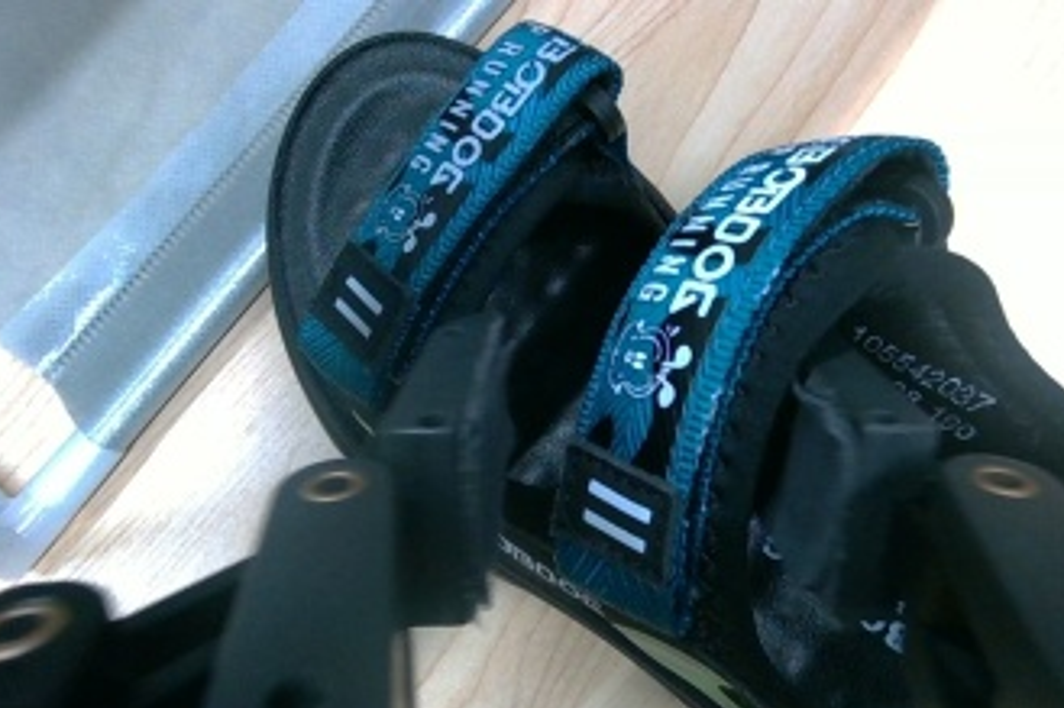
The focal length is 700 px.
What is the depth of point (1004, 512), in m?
0.069
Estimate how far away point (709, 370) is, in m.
0.085
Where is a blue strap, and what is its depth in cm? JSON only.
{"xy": [493, 140], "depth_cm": 10.2}
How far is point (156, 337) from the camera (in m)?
0.166
